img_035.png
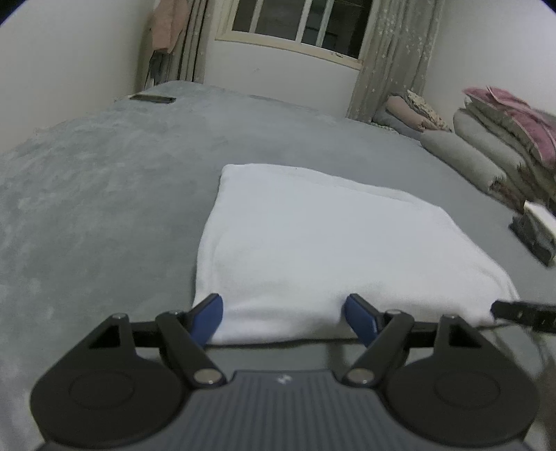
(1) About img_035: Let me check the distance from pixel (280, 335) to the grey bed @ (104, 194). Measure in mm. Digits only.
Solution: 233
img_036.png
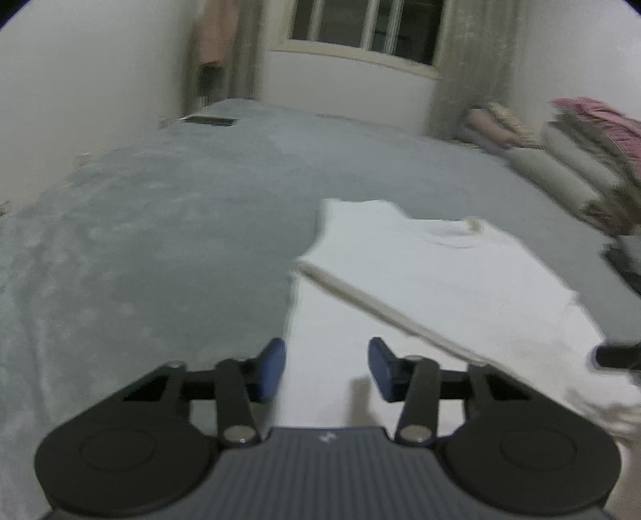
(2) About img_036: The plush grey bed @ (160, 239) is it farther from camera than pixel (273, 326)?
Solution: Yes
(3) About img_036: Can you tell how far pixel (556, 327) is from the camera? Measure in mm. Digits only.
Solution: 237
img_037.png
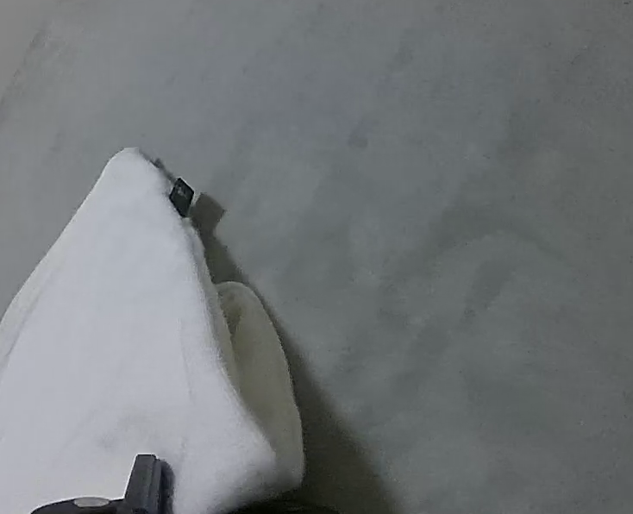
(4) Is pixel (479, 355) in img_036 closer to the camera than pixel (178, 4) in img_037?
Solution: Yes
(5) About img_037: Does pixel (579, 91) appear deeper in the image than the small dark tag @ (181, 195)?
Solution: No
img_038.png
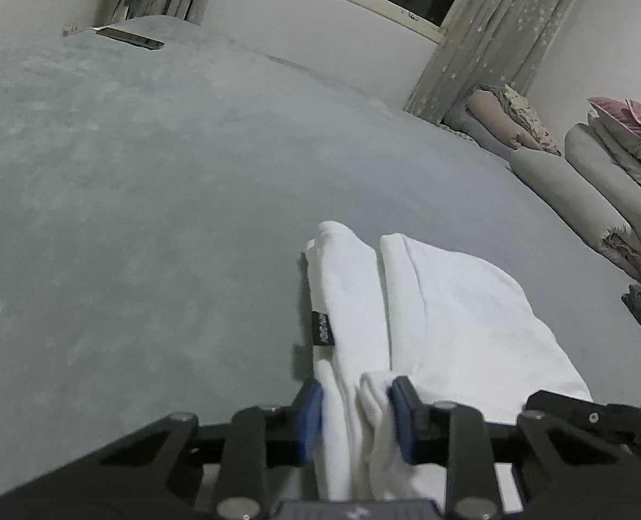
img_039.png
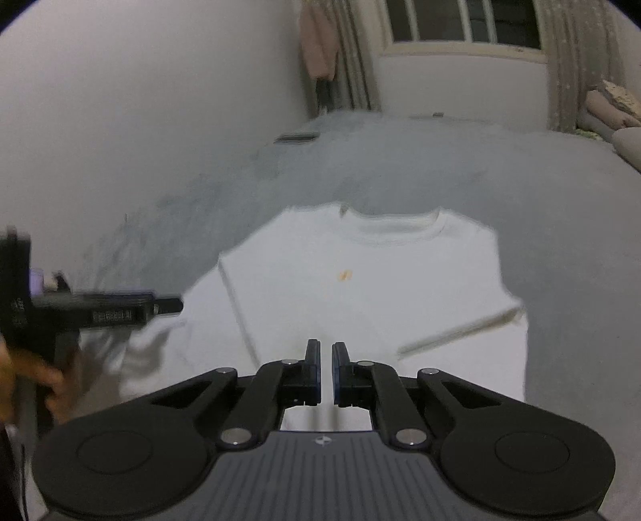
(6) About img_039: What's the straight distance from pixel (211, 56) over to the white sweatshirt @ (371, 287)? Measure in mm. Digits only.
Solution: 1840
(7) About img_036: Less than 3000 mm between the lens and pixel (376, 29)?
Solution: Yes
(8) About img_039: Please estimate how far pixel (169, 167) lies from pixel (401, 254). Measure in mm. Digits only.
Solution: 1474
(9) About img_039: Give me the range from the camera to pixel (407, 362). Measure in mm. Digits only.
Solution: 211
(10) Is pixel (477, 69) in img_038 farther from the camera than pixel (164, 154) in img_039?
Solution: Yes
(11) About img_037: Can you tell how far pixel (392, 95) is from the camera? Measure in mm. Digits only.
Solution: 191
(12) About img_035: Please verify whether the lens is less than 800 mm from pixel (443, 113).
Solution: No
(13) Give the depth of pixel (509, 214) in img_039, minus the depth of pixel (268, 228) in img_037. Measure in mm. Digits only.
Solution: 170
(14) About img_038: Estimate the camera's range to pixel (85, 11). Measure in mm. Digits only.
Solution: 1552
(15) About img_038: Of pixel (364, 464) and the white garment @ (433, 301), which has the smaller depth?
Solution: pixel (364, 464)
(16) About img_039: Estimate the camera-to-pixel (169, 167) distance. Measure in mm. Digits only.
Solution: 1350
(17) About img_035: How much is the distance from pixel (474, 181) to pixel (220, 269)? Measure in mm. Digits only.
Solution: 1102
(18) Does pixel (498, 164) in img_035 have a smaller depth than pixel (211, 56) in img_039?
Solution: Yes
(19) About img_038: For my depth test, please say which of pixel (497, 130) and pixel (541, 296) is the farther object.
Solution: pixel (497, 130)
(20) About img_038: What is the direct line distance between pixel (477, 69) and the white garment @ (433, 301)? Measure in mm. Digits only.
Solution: 2533
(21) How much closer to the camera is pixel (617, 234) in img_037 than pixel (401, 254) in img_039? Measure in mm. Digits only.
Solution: 203
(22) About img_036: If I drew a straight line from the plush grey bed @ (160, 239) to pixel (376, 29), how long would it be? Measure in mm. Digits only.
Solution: 2655
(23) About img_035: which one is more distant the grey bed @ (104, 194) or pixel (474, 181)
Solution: pixel (474, 181)
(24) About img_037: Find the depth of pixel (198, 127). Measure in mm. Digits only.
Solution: 293
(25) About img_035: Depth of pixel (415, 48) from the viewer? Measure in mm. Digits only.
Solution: 1788
